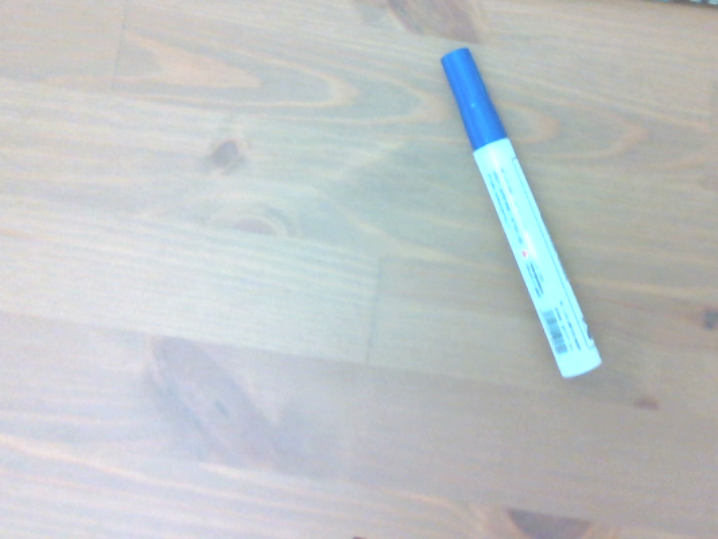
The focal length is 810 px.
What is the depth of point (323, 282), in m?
0.329
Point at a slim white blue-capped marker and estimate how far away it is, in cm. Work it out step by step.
Location: (521, 212)
Opposite edges: (451, 51), (584, 374)
Apparent span = sqrt((584 - 451)^2 + (374 - 51)^2) = 349 px
Physical span ≈ 13.7 cm
Depth = focal length * physical span / apparent span = 810 * 13.7 / 349 = 31.8 cm
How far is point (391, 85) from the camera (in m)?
0.337
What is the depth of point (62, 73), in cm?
33.1
